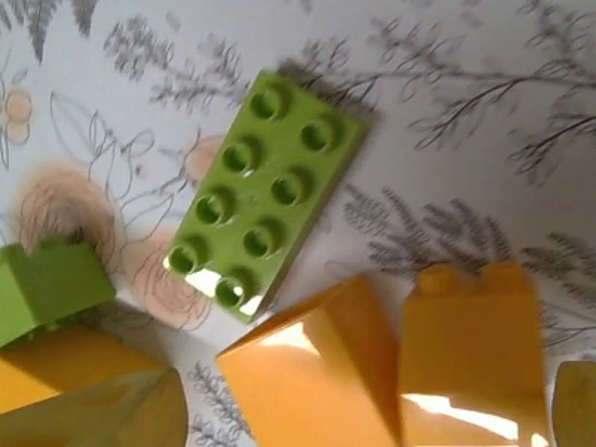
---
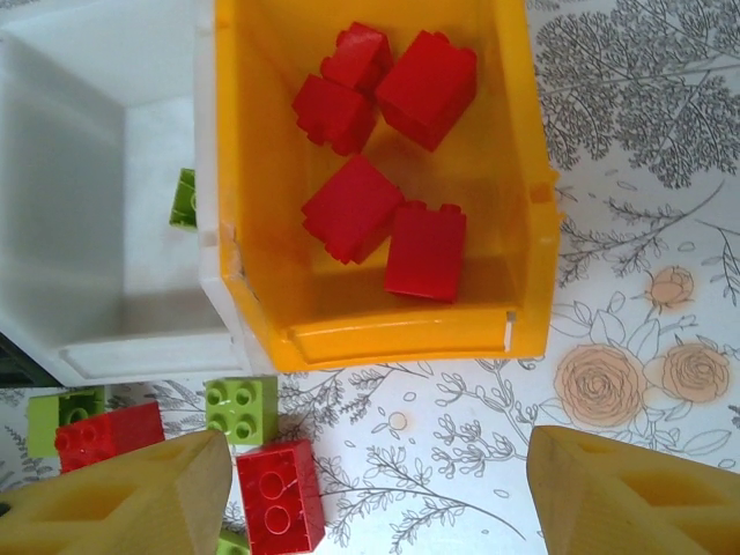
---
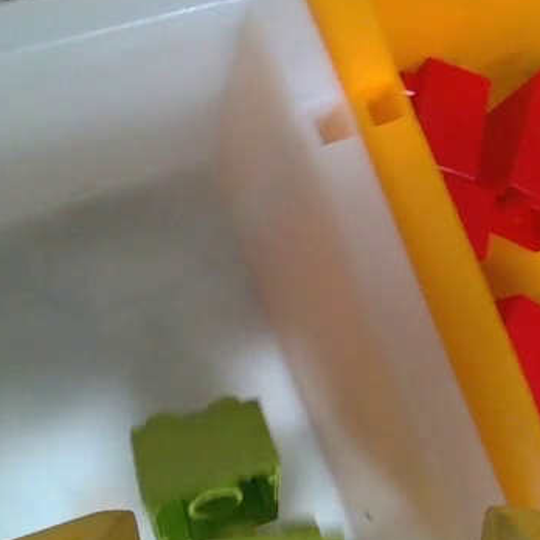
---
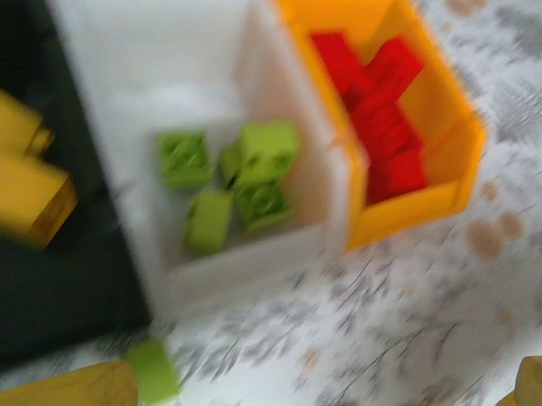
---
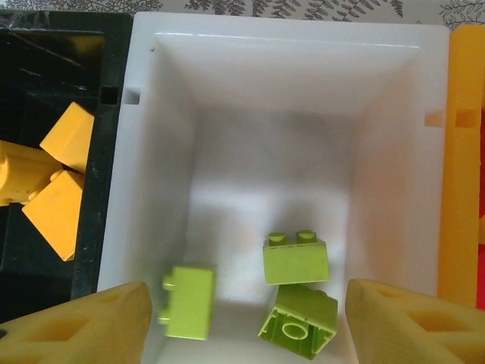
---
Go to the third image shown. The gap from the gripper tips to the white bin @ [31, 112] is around 0.097 m.
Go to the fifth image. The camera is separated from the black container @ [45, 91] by 0.193 m.
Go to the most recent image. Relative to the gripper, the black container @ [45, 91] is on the left.
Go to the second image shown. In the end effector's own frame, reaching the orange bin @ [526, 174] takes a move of 0.051 m to the right, 0.039 m up and 0.082 m forward.
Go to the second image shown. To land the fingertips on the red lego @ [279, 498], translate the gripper 0.046 m to the left, 0.115 m down and 0.080 m forward.
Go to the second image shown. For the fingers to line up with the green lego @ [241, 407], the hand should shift 0.066 m to the left.
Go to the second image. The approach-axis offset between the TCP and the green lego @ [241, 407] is 0.105 m.
